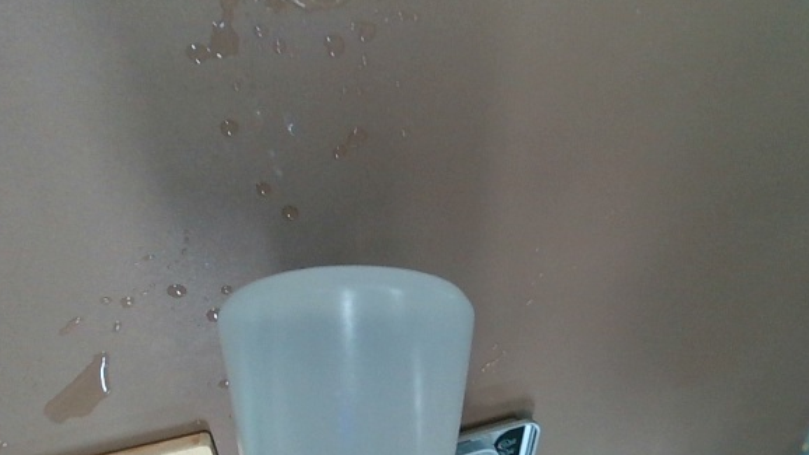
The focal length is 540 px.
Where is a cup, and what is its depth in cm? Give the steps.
Position in the image: (345, 357)
Edge pixels: (241, 453), (454, 453)
Span in pixels = 454 − 241 = 213 px
Real span ≈ 5.4 cm
Depth = focal length × real span / span in pixels = 540 × 5.4 / 213 = 13.7 cm
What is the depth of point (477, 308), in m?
0.442
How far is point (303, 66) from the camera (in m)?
0.294
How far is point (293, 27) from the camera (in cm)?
28.1
